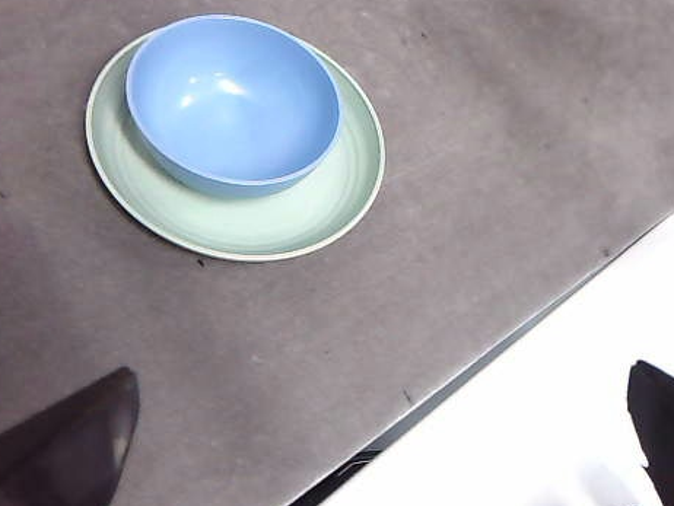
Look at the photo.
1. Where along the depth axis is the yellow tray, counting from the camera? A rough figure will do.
I can't tell, because I don't see any yellow tray.
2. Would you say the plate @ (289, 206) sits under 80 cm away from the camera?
Yes.
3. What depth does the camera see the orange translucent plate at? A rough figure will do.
I'd need a view that shows the orange translucent plate, and this one doesn't.
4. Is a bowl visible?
Yes.
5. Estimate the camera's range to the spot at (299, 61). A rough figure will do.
47 cm.
